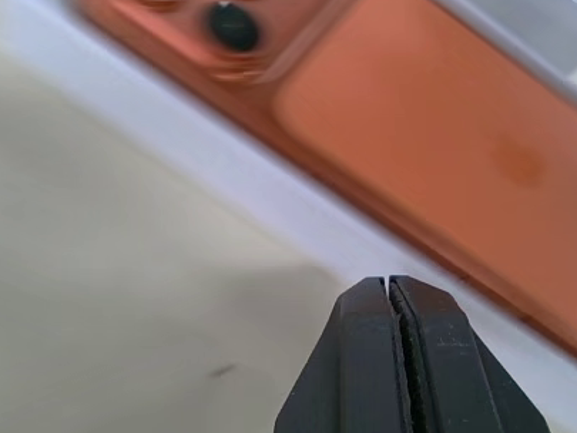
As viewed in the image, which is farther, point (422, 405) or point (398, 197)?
point (398, 197)

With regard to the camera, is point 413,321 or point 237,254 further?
point 237,254

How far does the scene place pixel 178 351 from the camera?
0.10 m

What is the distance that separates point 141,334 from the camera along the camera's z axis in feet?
0.32

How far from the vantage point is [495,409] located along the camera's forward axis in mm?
60

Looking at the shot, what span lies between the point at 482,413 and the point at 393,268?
0.04 metres

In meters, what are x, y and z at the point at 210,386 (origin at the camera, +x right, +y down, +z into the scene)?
(-0.013, 0.029, 0.096)

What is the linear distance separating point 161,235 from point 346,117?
0.04 m

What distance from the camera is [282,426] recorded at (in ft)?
0.20

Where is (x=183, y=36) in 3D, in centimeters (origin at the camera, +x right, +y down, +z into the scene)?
(-1.9, -3.2, 10.4)

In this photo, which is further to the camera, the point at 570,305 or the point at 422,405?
the point at 570,305

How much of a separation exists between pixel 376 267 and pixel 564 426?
0.184 feet

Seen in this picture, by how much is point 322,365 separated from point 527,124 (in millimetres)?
85

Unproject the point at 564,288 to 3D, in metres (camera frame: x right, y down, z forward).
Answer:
(0.054, 0.014, 0.104)

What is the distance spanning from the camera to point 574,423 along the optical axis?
0.365ft

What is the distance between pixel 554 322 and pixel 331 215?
46 mm

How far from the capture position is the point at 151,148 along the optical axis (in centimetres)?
11.7

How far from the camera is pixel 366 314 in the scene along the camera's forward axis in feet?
0.26

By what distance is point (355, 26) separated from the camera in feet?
0.40

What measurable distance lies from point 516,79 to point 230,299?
0.286 ft

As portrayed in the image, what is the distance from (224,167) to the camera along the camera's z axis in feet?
0.35
